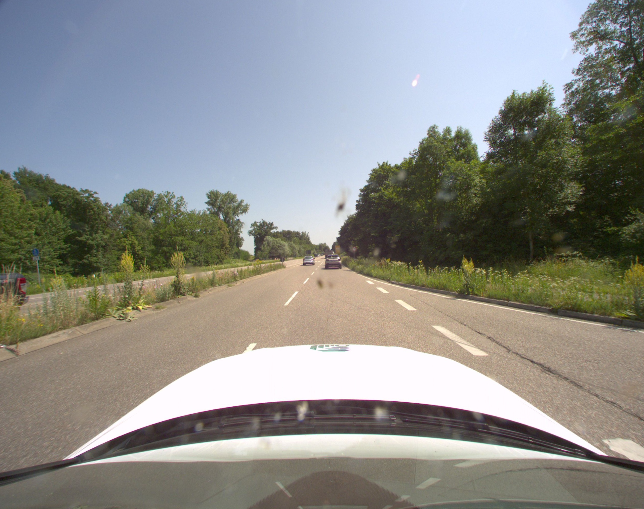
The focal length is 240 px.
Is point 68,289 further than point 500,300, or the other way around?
point 500,300

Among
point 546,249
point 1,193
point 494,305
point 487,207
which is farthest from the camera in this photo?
point 1,193

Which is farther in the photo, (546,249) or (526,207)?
(546,249)

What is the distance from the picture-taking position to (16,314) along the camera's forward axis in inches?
166

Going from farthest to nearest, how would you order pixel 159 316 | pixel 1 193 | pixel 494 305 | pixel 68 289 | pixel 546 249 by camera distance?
pixel 1 193, pixel 546 249, pixel 494 305, pixel 159 316, pixel 68 289

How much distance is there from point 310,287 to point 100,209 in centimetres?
6757

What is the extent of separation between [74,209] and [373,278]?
7038cm

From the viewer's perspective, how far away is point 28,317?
14.4 ft

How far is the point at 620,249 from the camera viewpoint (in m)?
12.9

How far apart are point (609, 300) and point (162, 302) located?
1184 centimetres

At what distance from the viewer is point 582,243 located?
17013 mm

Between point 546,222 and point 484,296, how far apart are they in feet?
39.1

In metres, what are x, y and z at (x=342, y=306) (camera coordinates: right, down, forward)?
(0.48, 1.59, 7.22)

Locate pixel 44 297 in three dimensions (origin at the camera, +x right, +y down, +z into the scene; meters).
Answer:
(-5.71, 0.88, 4.87)

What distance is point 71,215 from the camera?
60197mm

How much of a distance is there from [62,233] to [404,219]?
61.3 metres

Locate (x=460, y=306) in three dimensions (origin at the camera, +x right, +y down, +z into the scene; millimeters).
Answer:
(3941, 1557, 7070)

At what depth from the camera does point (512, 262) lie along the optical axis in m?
15.4

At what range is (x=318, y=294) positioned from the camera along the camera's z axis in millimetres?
9631

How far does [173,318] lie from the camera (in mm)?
5974

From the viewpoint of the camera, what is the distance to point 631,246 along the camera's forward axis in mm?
11258

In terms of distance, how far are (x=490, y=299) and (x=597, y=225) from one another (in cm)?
1453

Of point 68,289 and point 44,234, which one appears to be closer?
point 68,289
